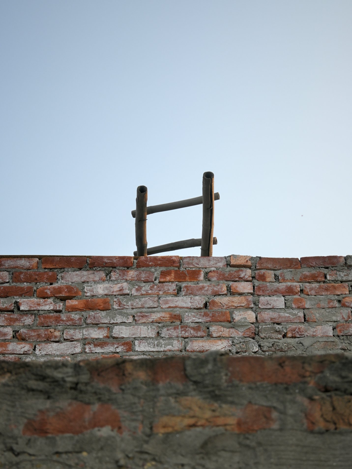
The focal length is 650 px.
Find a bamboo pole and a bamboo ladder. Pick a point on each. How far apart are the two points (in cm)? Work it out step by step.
Bamboo pole: pixel (176, 204), depth ≈ 389.3 cm
Bamboo ladder: pixel (173, 206), depth ≈ 389.1 cm
Offset across the image ≈ 1.9 cm
Depth offset = 389.3 - 389.1 = 0.2 cm
Distance = √(offset across the image² + depth offset²) = √(1.9² + 0.2²) = 1.9 cm
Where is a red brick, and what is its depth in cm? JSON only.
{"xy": [309, 331], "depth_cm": 313.8}
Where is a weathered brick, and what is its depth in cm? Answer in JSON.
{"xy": [108, 347], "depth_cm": 307.2}
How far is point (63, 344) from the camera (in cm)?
307.3
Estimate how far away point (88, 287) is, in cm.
317.0
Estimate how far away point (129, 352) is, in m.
3.070
